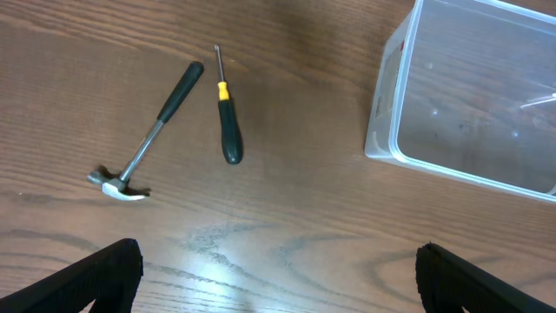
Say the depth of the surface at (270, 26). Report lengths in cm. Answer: 36 centimeters
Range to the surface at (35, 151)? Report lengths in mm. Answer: 321 millimeters
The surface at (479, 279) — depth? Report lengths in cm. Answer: 7 centimeters
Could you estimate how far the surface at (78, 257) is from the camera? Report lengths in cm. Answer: 32 centimeters
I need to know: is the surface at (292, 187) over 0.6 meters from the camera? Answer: no
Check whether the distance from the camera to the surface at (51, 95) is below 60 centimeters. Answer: yes
